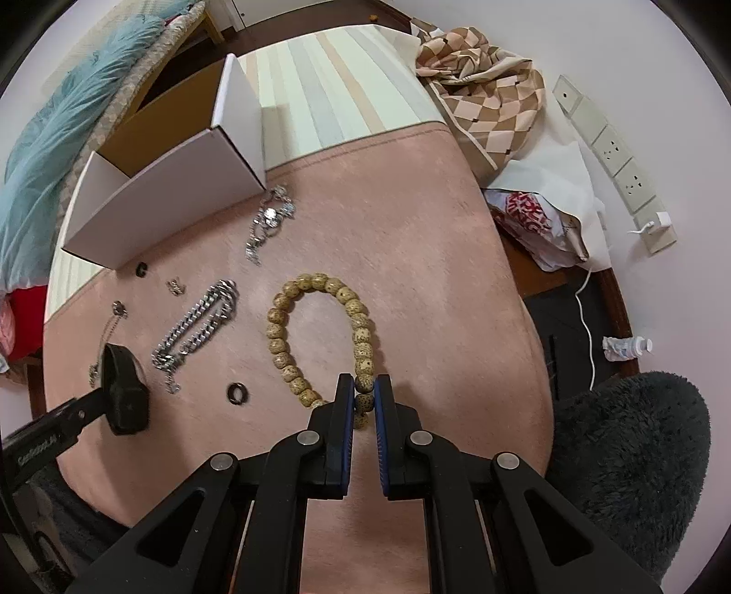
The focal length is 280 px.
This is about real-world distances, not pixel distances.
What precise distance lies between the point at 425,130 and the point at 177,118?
0.221 metres

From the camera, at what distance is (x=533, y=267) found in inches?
22.52

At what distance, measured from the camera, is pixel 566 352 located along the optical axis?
19.93 inches

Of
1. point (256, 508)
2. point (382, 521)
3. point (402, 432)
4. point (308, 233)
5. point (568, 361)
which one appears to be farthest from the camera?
point (568, 361)

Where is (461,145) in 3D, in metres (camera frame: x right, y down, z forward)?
(0.208, -0.348, 0.496)

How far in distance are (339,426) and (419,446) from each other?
0.083 ft

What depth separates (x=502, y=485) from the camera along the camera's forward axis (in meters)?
0.052

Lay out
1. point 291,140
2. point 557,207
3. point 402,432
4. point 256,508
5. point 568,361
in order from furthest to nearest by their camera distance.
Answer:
1. point 568,361
2. point 557,207
3. point 291,140
4. point 402,432
5. point 256,508

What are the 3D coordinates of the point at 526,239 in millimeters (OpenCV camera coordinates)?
(346, -152, 516)

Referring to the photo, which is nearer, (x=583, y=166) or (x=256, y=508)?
(x=256, y=508)

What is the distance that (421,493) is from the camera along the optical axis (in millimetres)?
63

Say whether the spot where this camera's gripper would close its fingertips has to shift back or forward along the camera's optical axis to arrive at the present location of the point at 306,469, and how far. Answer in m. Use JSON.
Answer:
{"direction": "back", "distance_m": 0.062}

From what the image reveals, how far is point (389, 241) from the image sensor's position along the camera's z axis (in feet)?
0.534

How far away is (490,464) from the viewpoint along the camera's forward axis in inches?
2.52

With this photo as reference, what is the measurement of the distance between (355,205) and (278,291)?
7.1 centimetres

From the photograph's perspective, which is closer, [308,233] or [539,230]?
[308,233]

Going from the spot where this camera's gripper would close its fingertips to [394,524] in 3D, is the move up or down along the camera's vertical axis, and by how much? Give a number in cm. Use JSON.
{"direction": "down", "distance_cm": 8.8}

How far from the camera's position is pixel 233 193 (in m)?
0.173

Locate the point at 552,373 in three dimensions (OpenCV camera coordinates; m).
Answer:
(0.415, 0.138, 0.507)

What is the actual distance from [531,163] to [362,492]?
0.638 meters

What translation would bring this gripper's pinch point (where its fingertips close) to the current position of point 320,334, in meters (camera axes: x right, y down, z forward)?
(-0.025, -0.023, 0.027)

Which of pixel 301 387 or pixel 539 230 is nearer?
pixel 301 387

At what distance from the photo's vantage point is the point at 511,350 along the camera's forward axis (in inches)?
5.61

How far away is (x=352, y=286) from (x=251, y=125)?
0.494ft

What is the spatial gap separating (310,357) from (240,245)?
0.299 ft

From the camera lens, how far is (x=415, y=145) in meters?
0.175

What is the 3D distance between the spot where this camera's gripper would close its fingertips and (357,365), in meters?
0.013
